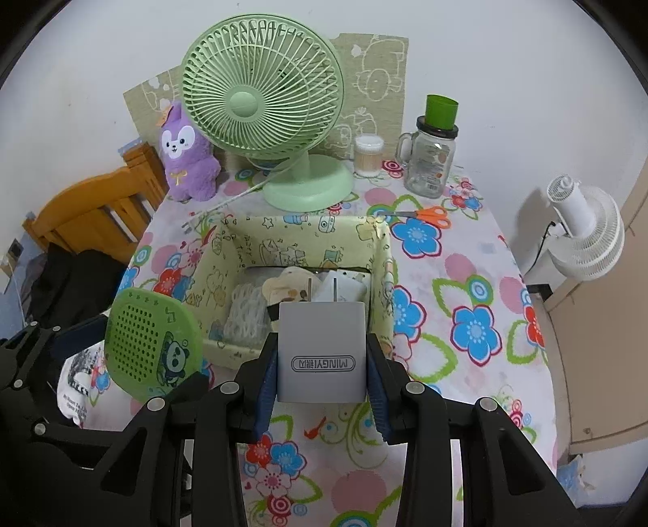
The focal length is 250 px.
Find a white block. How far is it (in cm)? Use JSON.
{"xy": [322, 337], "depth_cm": 10.7}
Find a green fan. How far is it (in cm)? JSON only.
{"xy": [264, 84], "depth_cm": 20.4}
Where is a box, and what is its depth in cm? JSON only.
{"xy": [302, 240], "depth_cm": 28.9}
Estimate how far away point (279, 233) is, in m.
0.283
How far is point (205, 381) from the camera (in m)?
0.116
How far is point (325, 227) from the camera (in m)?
0.269
